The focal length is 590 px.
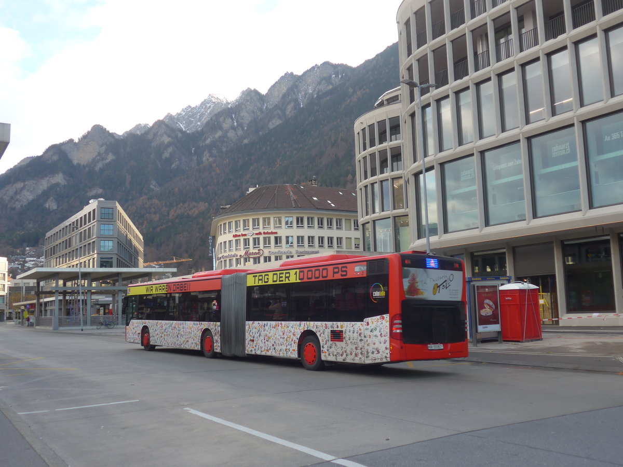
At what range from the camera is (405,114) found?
131 ft

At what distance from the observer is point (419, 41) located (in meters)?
39.1

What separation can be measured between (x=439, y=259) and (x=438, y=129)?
77.2 feet

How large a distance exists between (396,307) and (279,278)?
4793mm

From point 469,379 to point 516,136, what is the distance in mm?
21428

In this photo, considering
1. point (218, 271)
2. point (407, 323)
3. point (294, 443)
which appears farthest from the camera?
point (218, 271)

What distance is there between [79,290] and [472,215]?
46.0m

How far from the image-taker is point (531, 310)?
21.9 meters

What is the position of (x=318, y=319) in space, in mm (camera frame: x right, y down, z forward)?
(184, 2260, 15461)

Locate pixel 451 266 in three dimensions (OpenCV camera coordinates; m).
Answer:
(3.52, 0.84, 14.79)

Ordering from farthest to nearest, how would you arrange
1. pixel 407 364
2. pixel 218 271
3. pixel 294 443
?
pixel 218 271, pixel 407 364, pixel 294 443

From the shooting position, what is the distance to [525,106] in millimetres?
31312

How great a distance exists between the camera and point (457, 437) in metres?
6.91

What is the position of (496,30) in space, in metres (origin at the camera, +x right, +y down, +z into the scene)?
(10.81, -11.85, 34.34)

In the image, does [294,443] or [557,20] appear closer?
[294,443]

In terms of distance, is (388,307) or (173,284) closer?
(388,307)

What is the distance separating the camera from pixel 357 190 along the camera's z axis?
61281 mm

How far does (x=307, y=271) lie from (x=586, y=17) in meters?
22.2

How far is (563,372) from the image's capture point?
14.3 metres

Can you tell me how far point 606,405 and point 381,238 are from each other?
4698 cm

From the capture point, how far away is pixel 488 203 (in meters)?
33.2

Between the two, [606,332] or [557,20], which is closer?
[606,332]

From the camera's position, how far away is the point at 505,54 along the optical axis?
32.9m
